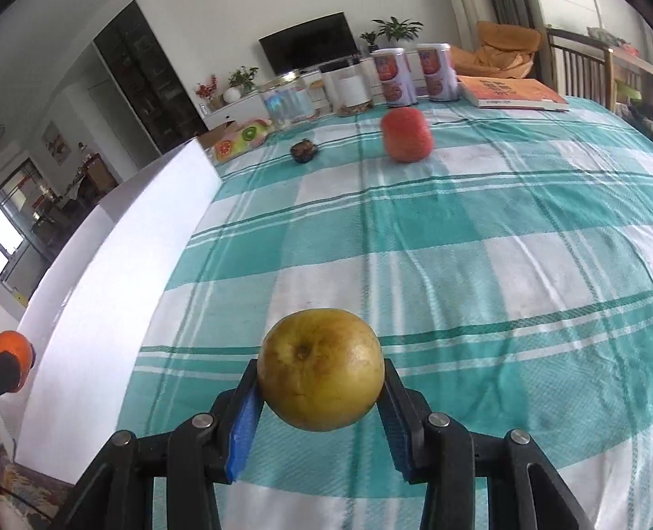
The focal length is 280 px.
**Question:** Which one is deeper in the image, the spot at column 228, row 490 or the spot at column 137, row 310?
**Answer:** spot at column 137, row 310

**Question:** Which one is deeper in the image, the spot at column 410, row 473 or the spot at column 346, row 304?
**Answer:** spot at column 346, row 304

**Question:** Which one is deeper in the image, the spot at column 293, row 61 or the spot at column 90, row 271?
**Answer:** spot at column 293, row 61

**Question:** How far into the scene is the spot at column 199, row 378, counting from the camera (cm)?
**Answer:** 19.8

